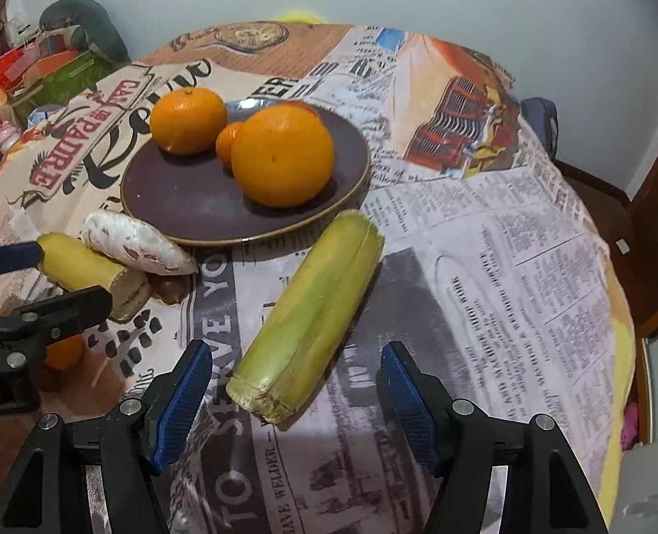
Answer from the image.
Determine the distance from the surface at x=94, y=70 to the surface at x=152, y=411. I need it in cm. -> 170.3 cm
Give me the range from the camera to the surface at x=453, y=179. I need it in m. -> 0.229 m
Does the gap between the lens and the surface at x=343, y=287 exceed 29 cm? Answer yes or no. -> no
